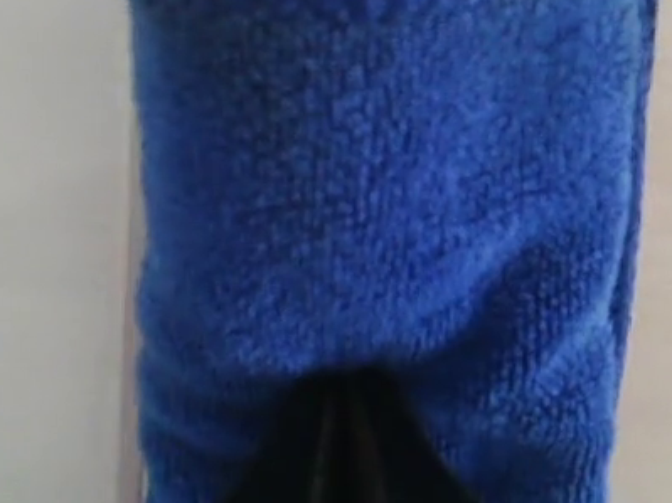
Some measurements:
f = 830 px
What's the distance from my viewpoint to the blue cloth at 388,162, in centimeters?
about 9.6 centimeters
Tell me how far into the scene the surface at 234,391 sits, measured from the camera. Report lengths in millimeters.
about 107 millimeters
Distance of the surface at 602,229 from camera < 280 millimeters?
yes
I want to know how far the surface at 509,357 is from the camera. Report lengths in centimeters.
about 11.3 centimeters
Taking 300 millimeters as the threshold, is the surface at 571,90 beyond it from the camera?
no
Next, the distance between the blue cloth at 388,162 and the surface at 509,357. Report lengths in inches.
about 1.4 inches
